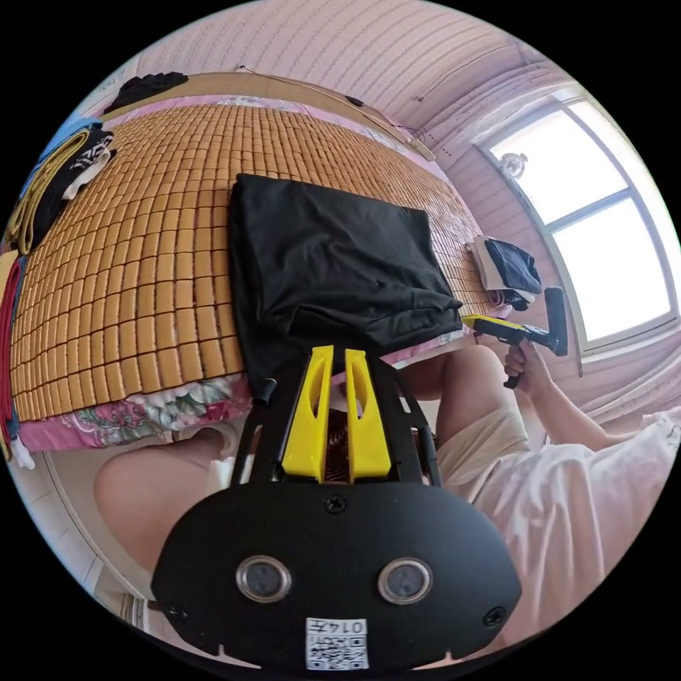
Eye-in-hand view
Measured from the camera, the farther of the surface at [513, 433] and the surface at [489, 229] is the surface at [489, 229].
The camera sees the surface at [288, 301] at a depth of 278 mm.
The segment joining the surface at [288, 301] and the surface at [378, 462] has a length of 258 mm.
The picture puts the surface at [357, 435] at a depth of 71 mm.
Relative to the camera, the surface at [378, 462] sits at a depth of 62 mm.
The surface at [234, 183] has a depth from the camera of 263 mm.
Measured from the camera, the surface at [386, 210] is 469 mm away.
